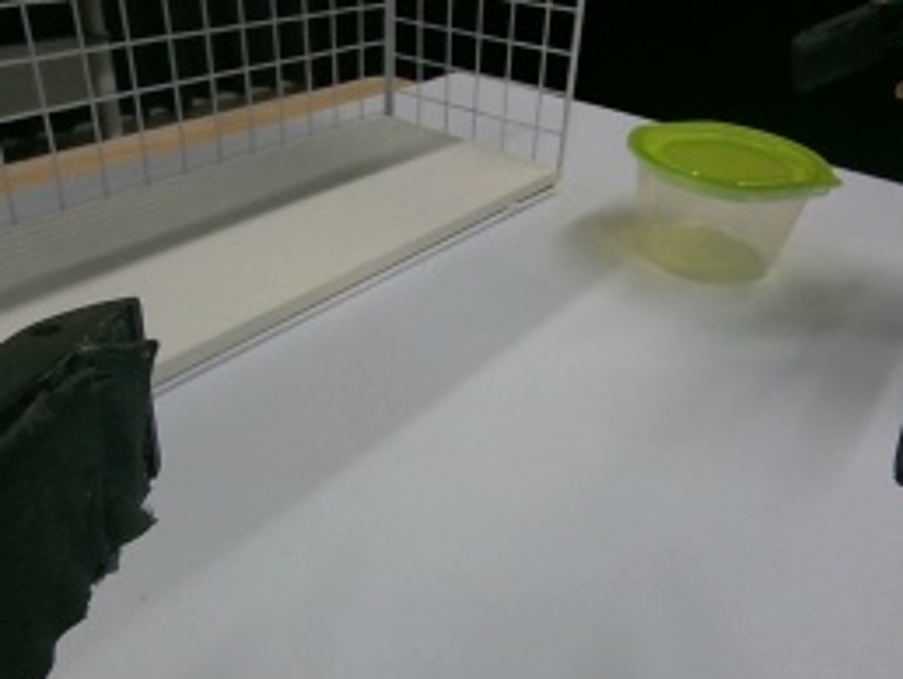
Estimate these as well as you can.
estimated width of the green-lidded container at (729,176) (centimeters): 8.3
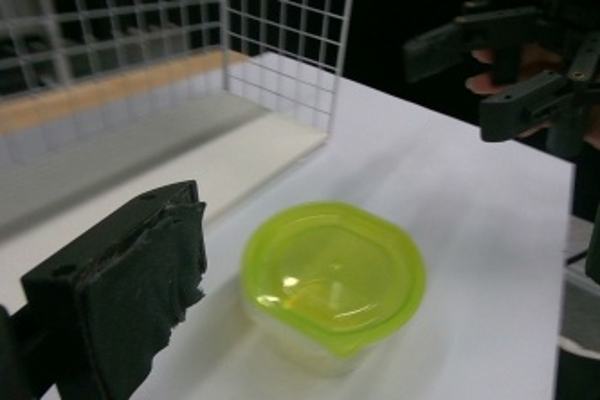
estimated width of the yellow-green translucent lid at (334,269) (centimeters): 10.0
